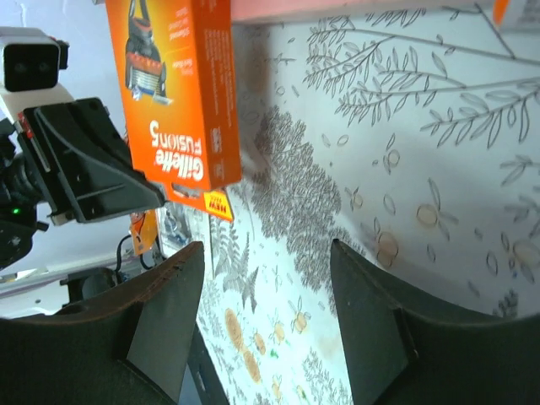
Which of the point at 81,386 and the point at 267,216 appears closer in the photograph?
the point at 81,386

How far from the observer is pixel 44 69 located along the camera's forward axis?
0.265 metres

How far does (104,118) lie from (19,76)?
0.209 feet

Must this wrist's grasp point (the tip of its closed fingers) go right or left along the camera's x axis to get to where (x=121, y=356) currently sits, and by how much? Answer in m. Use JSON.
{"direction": "left", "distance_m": 0.029}

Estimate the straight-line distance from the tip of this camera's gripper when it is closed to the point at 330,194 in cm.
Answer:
4.6

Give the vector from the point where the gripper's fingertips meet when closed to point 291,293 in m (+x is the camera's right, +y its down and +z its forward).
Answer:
(0.015, 0.039, 0.071)

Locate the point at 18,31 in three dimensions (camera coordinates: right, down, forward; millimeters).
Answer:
(-193, -133, 251)

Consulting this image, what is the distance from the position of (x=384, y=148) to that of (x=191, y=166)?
11.0 cm

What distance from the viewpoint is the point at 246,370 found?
31.4 centimetres

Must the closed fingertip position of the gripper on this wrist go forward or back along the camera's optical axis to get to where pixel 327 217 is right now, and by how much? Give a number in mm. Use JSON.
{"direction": "forward", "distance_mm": 27}

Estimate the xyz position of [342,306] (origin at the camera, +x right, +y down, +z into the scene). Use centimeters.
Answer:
(2.7, 3.8, 12.5)

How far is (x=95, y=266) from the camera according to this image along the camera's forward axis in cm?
84.3

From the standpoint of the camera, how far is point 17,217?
33.0cm

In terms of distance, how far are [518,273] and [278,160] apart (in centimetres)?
13.8

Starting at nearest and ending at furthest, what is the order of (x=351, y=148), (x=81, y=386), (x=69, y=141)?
1. (x=81, y=386)
2. (x=351, y=148)
3. (x=69, y=141)

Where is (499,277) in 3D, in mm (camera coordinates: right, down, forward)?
(74, 23, 106)

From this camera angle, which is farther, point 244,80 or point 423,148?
point 244,80

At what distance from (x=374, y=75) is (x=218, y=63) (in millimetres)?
81

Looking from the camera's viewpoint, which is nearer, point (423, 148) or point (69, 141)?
point (423, 148)

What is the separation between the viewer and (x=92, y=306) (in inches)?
3.04

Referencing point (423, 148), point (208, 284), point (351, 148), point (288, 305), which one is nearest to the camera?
point (423, 148)

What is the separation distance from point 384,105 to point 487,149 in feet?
0.145

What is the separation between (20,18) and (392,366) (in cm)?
64.5

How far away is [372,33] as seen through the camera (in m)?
0.133

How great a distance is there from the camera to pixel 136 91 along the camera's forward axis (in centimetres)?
21.7

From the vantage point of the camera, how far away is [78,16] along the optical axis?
51.1 centimetres

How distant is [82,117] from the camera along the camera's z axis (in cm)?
27.4
